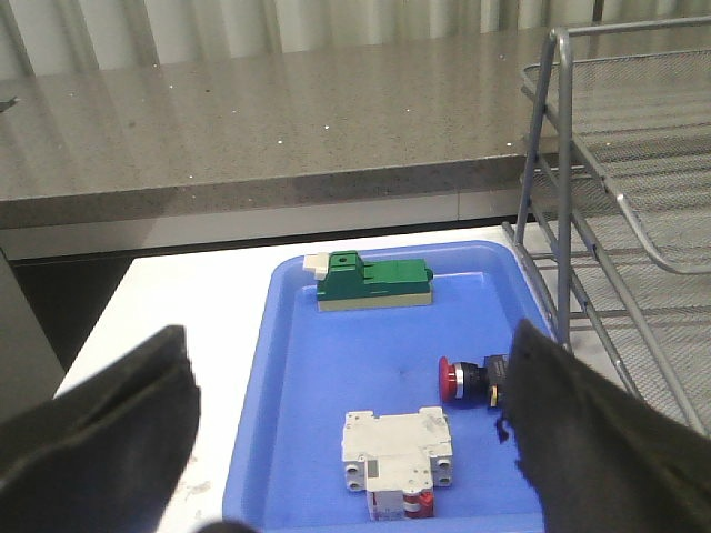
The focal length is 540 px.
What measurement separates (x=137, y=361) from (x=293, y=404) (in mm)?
399

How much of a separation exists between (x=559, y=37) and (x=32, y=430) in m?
0.421

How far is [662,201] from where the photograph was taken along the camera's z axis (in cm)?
39.8

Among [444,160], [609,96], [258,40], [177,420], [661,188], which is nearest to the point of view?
[177,420]

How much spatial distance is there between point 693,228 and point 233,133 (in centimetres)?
58.6

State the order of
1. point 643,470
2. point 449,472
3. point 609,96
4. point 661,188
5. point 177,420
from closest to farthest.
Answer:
point 643,470 → point 177,420 → point 449,472 → point 661,188 → point 609,96

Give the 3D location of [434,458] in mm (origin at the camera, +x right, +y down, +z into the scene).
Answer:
(53, 146, 371)

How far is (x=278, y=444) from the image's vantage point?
43.3 centimetres

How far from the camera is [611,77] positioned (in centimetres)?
58.4

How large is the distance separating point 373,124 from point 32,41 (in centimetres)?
88.4

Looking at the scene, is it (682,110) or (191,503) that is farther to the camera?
(682,110)

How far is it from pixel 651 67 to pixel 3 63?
1.296m

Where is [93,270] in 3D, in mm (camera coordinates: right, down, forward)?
(-348, 38, 727)

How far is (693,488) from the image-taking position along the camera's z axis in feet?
0.204

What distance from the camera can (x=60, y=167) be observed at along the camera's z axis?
738 mm

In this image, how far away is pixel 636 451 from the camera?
0.230 ft

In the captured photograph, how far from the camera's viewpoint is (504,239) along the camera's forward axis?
0.646 meters

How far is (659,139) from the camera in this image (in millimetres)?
480

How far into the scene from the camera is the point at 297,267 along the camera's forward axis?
0.597 m

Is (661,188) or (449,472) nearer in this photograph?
(449,472)

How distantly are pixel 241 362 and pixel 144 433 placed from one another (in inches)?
17.69

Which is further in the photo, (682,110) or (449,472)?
(682,110)

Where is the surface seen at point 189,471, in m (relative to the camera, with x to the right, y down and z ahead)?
(-0.129, 0.177, 0.423)
